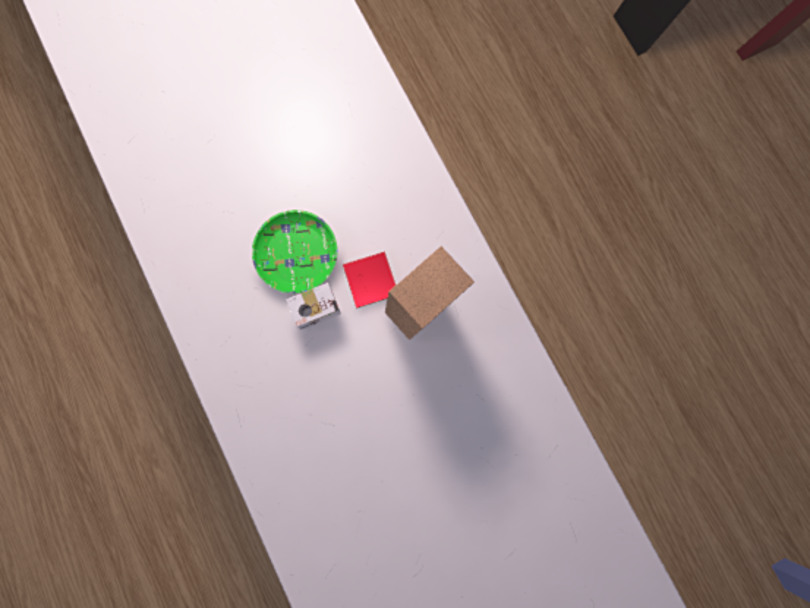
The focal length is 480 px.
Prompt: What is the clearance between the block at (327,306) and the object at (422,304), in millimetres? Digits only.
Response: 68

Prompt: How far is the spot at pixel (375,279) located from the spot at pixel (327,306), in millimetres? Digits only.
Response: 97

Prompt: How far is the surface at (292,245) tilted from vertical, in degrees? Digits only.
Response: 90

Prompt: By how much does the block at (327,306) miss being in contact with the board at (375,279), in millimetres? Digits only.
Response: 25

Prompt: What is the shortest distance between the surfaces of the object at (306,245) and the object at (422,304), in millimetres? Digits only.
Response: 103

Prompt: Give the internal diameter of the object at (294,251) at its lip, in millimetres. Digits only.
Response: 127

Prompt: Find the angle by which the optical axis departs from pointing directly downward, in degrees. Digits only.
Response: 9

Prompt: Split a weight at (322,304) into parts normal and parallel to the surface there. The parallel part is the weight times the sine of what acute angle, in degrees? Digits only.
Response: 1

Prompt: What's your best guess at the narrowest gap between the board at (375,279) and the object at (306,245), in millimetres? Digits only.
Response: 12

